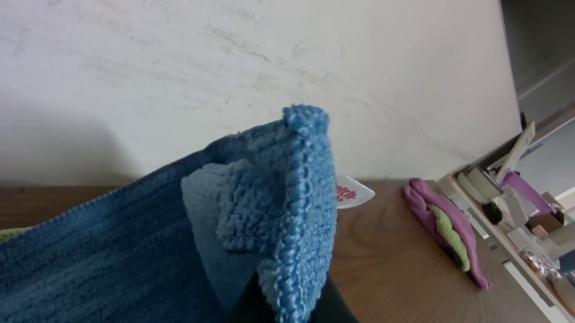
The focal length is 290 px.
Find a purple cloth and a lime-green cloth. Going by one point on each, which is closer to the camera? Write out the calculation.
Purple cloth: at (429, 196), depth ≈ 73.2 cm
Lime-green cloth: at (446, 231), depth ≈ 66.2 cm
Depths: 66.2 < 73.2
Closer: lime-green cloth
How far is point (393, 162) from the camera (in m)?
0.753
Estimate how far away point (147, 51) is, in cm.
22.0
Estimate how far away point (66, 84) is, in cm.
21.0
